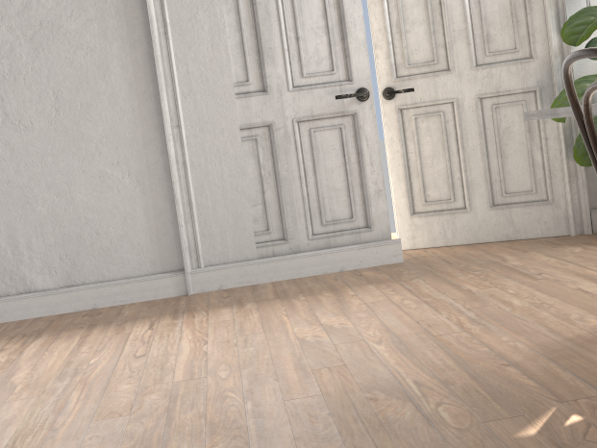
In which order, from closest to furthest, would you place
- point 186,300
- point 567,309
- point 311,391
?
point 311,391
point 567,309
point 186,300

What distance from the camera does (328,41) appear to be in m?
4.83

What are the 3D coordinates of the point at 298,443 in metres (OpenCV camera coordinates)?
(0.00, 0.58, 2.27)

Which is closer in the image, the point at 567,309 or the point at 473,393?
the point at 473,393

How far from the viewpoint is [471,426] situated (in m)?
2.22

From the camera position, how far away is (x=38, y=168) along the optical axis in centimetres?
470

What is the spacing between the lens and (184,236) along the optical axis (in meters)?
4.78

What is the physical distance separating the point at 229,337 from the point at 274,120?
1.62m

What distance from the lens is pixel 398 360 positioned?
2.92 meters

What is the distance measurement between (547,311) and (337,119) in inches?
77.9

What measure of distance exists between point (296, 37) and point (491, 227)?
1651 mm

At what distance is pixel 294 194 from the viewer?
4.87m

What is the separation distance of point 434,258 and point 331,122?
38.6 inches

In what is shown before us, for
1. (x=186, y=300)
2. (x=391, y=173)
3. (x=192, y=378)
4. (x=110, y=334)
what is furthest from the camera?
(x=391, y=173)

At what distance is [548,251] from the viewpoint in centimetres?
462

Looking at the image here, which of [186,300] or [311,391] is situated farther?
[186,300]

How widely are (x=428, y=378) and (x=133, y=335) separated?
171 cm

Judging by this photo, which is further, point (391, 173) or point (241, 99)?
point (391, 173)

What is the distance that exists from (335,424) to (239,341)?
1.19 meters

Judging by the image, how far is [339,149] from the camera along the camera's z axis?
4897 mm

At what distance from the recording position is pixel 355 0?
15.8ft

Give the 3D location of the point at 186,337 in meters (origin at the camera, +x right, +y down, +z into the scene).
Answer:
(-0.49, 0.49, 3.72)

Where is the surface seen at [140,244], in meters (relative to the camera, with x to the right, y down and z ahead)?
(-0.88, 0.11, 4.79)
